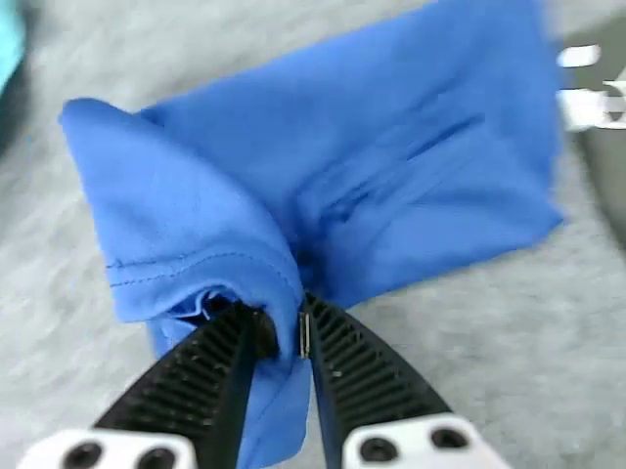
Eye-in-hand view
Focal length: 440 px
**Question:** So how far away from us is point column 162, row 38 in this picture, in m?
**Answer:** Close to 0.236m.

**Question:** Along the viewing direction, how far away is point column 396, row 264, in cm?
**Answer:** It's roughly 21.5cm from the lens.

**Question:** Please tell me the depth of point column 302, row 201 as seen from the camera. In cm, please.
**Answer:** About 21.0cm from the camera.

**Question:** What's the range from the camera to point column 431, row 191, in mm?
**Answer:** It's 214mm away.

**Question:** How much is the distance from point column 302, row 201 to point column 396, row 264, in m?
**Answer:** Around 0.055m.

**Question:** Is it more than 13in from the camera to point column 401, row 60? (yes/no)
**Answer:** No

